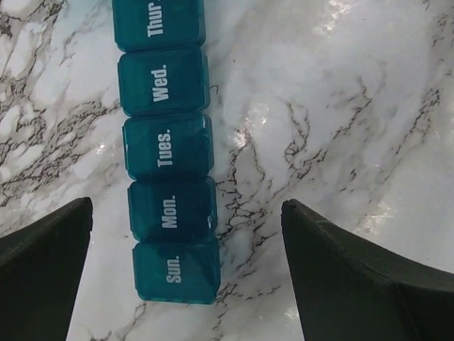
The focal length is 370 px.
**Question:** Ignore everything else; how wide is the teal pill organiser located at [164, 82] (cm)?
**Answer:** 2.7 cm

**Question:** From the image, estimate how long the teal pill organiser located at [164, 82] really is. [cm]
**Answer:** 3.9 cm

